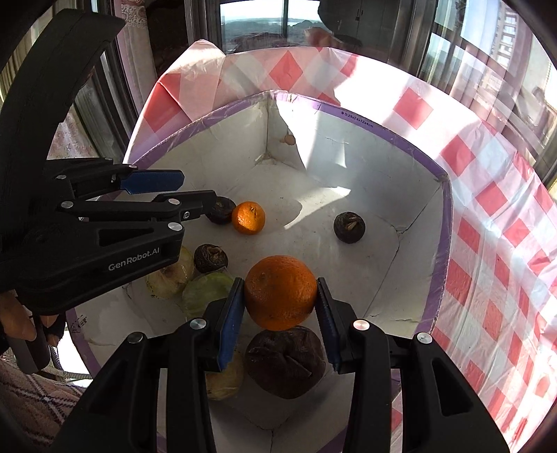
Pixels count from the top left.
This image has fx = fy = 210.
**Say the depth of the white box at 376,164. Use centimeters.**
Close to 22.7 cm.

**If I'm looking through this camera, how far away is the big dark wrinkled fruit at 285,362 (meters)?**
Maybe 0.137 m.

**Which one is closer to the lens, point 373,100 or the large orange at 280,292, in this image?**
The large orange at 280,292 sits closer.

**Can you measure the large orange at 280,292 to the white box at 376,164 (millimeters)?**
Somewhere around 204 mm.

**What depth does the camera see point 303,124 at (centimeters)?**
It's 25.6 cm away.

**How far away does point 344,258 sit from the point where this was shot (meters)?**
About 0.243 m from the camera.

